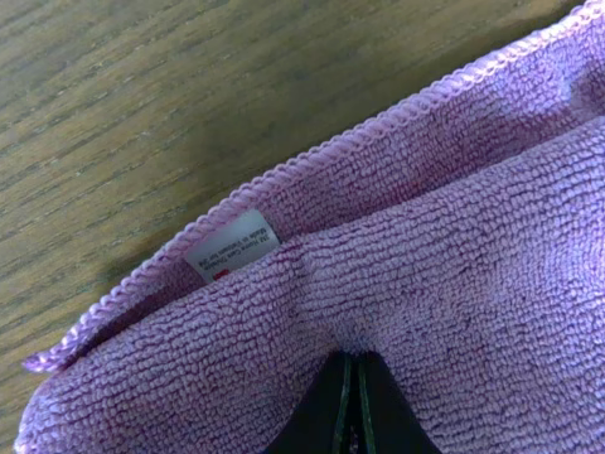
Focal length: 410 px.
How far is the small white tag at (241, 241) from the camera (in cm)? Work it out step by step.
True span ≈ 1.9 cm
Edges: (197, 270), (268, 225)
Span in the image = √((268 - 197)² + (270 - 225)²) = 84 px
Distance from the camera = focal length × true span / span in the image = 410 × 1.9 / 84 = 9.3 cm
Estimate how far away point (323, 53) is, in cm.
9.9
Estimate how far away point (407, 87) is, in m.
0.10
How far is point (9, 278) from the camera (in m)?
0.10
